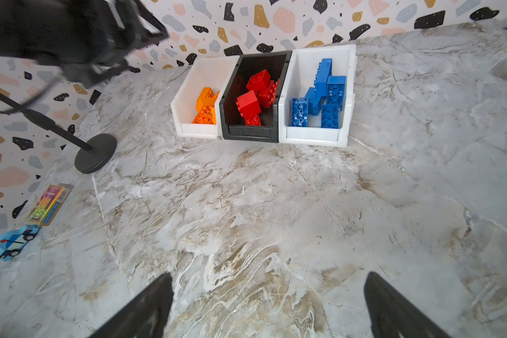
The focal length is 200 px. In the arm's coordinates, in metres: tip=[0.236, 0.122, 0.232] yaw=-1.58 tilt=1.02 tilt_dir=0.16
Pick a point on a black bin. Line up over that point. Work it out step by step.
Black bin: at (252, 63)
Where the gripper would land: (307, 290)
Gap right in the image ≈ -0.071 m
Gap up in the image ≈ 0.413 m
Image right, in the arm's axes = (cos(yaw), sin(yaw)) = (cos(-1.58), sin(-1.58)) = (-0.009, -1.000)
Image up, in the arm's axes = (-sin(yaw), cos(yaw)) = (1.000, -0.009)
Move = gap right × image right + gap up × image up = -0.071 × (-0.009, -1.000) + 0.413 × (1.000, -0.009) = (0.414, 0.067) m
Target = tip + move = (0.236, 0.122) + (0.414, 0.067) = (0.650, 0.189) m
Distance to move = √(0.414² + 0.067²) = 0.419 m
Lined up already (within 0.02 m)? 0.419 ≥ 0.02, so no
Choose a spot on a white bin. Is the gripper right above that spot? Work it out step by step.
White bin: at (306, 58)
Where the gripper would land: (307, 290)
Gap right in the image ≈ 0.045 m
Gap up in the image ≈ 0.382 m
Image right, in the arm's axes = (cos(yaw), sin(yaw)) = (cos(-1.58), sin(-1.58)) = (-0.009, -1.000)
Image up, in the arm's axes = (-sin(yaw), cos(yaw)) = (1.000, -0.009)
Move = gap right × image right + gap up × image up = 0.045 × (-0.009, -1.000) + 0.382 × (1.000, -0.009) = (0.382, -0.048) m
Target = tip + move = (0.236, 0.122) + (0.382, -0.048) = (0.618, 0.074) m
Distance to move = √(0.382² + (-0.048)²) = 0.385 m
Lined up (within 0.02 m)? 0.385 ≥ 0.02, so no
